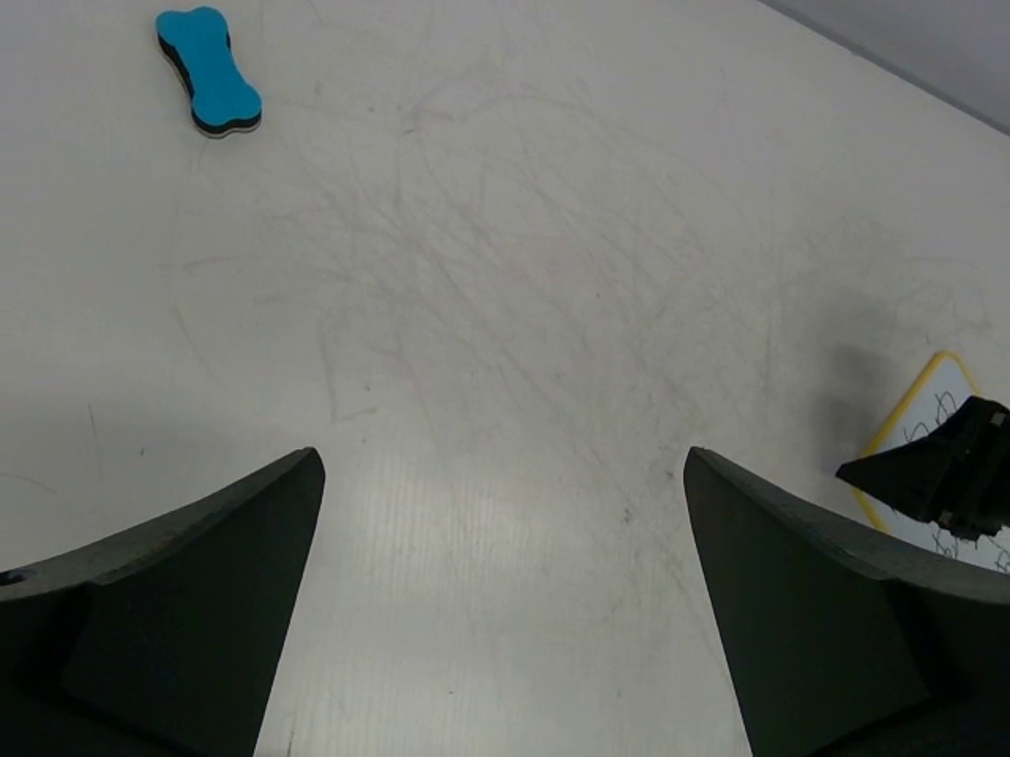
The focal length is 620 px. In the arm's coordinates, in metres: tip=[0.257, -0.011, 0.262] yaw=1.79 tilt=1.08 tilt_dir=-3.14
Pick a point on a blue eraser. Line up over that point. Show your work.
Blue eraser: at (194, 38)
Spot straight below the gripper: (352, 472)
Error right in the image ≈ -0.105 m
Error up in the image ≈ 0.251 m
Image right, in the arm's axes = (cos(yaw), sin(yaw)) = (cos(1.79), sin(1.79)) = (-0.217, 0.976)
Image up, in the arm's axes = (-sin(yaw), cos(yaw)) = (-0.976, -0.217)
Move = error right × image right + error up × image up = -0.105 × (-0.217, 0.976) + 0.251 × (-0.976, -0.217) = (-0.222, -0.157) m
Goal = tip + move = (0.257, -0.011) + (-0.222, -0.157) = (0.035, -0.168) m
Distance to move = √((-0.222)² + (-0.157)²) = 0.272 m
Already lined up (within 0.02 m)? 0.272 ≥ 0.02, so no
